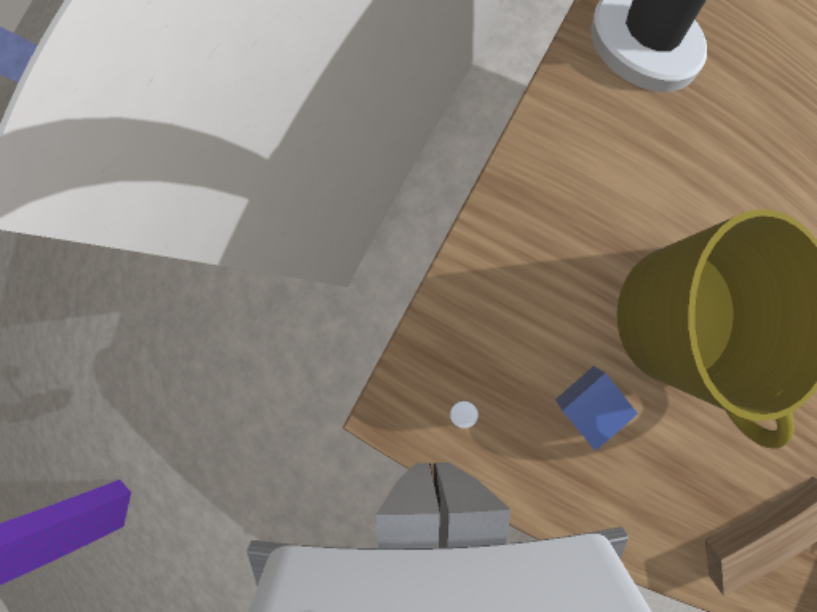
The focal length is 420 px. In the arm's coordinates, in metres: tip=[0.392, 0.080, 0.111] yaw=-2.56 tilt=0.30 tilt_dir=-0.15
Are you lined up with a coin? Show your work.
Coin: pixel (463, 415)
Going straight down, the gripper lands at: (460, 411)
Gap right in the picture ~ 0.002 m
Gap up in the picture ~ -0.002 m
Picture right, in the arm's axes = (cos(yaw), sin(yaw)) = (cos(-2.56), sin(-2.56)) = (-0.836, -0.549)
Picture up, in the arm's axes = (-sin(yaw), cos(yaw)) = (0.549, -0.836)
Move = gap right * picture right + gap up * picture up = 0.002 * (-0.836, -0.549) + (-0.002) * (0.549, -0.836) = (-0.003, 0.001) m
New position = tip + move = (0.392, 0.080) + (-0.003, 0.001) = (0.389, 0.081) m
Length of the move = sqrt((-0.003)**2 + 0.001**2) = 0.003 m
Lined up (within 0.02 m)? 0.003 < 0.02, so yes
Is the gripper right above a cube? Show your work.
Cube: pixel (595, 407)
Going straight down, the gripper lands at: (460, 411)
Gap right in the picture ~ 0.081 m
Gap up in the picture ~ 0.009 m
Picture right, in the arm's axes = (cos(yaw), sin(yaw)) = (cos(-2.56), sin(-2.56)) = (-0.836, -0.549)
Picture up, in the arm's axes = (-sin(yaw), cos(yaw)) = (0.549, -0.836)
Move = gap right * picture right + gap up * picture up = 0.081 * (-0.836, -0.549) + 0.009 * (0.549, -0.836) = (-0.063, -0.052) m
New position = tip + move = (0.392, 0.080) + (-0.063, -0.052) = (0.329, 0.028) m
Length of the move = sqrt((-0.063)**2 + (-0.052)**2) = 0.082 m
Lined up (within 0.02 m)? 0.082 >= 0.02, so no
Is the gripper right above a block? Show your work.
Block: pixel (763, 539)
Going straight down, the gripper lands at: (460, 411)
Gap right in the picture ~ 0.224 m
Gap up in the picture ~ -0.097 m
Picture right, in the arm's axes = (cos(yaw), sin(yaw)) = (cos(-2.56), sin(-2.56)) = (-0.836, -0.549)
Picture up, in the arm's axes = (-sin(yaw), cos(yaw)) = (0.549, -0.836)
Move = gap right * picture right + gap up * picture up = 0.224 * (-0.836, -0.549) + (-0.097) * (0.549, -0.836) = (-0.241, -0.042) m
New position = tip + move = (0.392, 0.080) + (-0.241, -0.042) = (0.151, 0.038) m
Length of the move = sqrt((-0.241)**2 + (-0.042)**2) = 0.245 m
Lined up (within 0.02 m)? 0.245 >= 0.02, so no
